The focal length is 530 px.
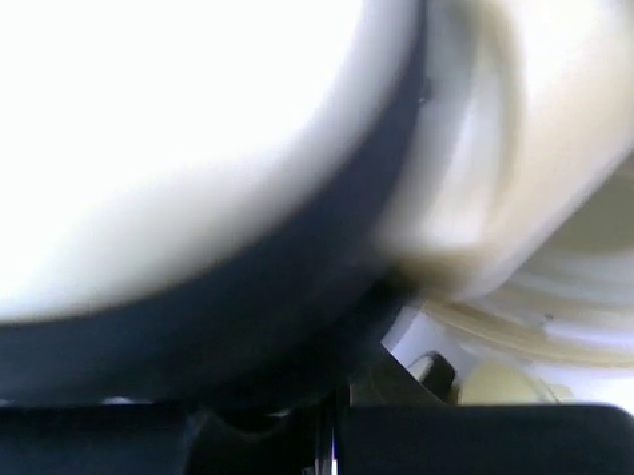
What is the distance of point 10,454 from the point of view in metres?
0.035

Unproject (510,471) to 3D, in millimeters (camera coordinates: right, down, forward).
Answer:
(12, 14, 32)

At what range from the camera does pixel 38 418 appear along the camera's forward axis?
3.7 cm

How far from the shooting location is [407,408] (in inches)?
1.40

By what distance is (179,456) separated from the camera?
34 millimetres

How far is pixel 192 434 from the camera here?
0.035 metres

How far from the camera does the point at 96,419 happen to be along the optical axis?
0.120ft

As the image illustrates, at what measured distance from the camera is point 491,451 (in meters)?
0.033

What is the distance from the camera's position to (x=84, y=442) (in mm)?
35

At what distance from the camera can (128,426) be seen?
36mm
